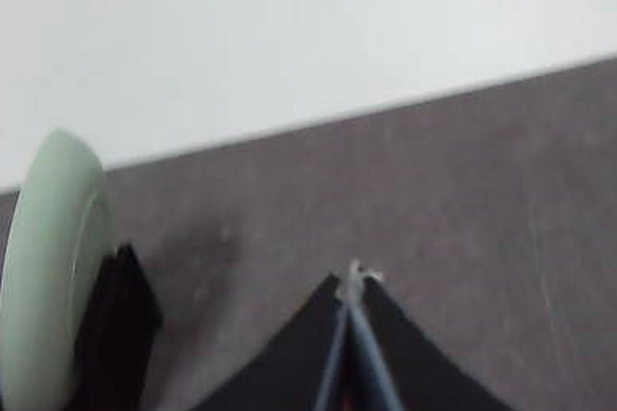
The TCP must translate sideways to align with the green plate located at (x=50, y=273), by 6.7 inches to the left.
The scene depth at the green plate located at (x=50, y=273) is 15.8 inches.
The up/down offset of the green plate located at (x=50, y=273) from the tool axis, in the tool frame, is 5.4 inches down.
